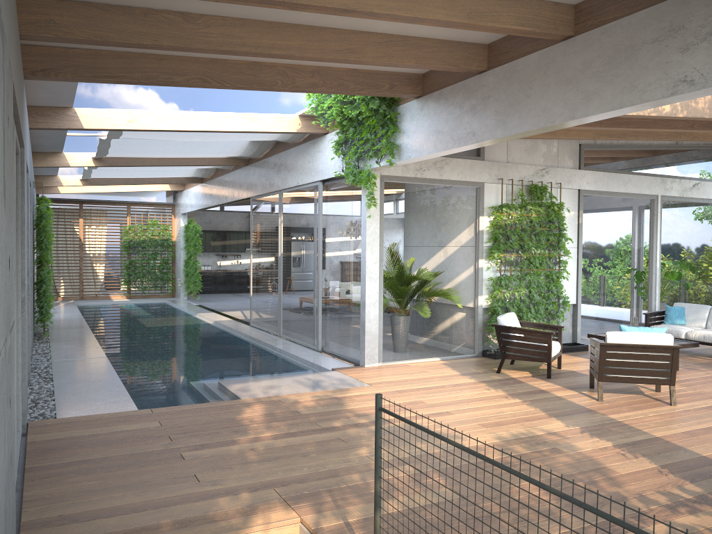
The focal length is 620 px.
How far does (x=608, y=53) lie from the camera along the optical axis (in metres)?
4.82

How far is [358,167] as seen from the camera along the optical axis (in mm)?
8375

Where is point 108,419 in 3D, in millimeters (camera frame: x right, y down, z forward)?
(-2316, 1430, 5778)

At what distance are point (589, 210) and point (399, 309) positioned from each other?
4.04 metres

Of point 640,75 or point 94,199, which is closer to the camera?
point 640,75

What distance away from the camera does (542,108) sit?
5.45 meters

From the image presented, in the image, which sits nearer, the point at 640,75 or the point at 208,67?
the point at 640,75

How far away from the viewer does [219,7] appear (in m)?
4.75

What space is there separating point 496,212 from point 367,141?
7.96 ft

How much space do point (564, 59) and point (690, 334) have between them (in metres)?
6.30

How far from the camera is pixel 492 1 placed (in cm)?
476

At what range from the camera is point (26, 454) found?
479 cm

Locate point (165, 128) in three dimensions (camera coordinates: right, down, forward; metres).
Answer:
(-2.61, -1.89, 8.44)

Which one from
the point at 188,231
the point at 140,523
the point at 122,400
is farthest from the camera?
the point at 188,231

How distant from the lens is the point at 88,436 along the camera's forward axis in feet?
17.3

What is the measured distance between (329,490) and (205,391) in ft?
11.7

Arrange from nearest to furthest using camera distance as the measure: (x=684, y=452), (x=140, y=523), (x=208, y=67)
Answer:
(x=140, y=523) → (x=684, y=452) → (x=208, y=67)

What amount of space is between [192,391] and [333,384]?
65.9 inches

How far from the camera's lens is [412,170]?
874cm

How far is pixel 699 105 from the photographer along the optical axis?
319 inches

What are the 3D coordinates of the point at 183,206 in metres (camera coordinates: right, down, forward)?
(-5.40, -1.90, 19.28)

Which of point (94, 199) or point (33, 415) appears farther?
point (94, 199)

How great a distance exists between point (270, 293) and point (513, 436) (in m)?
7.38
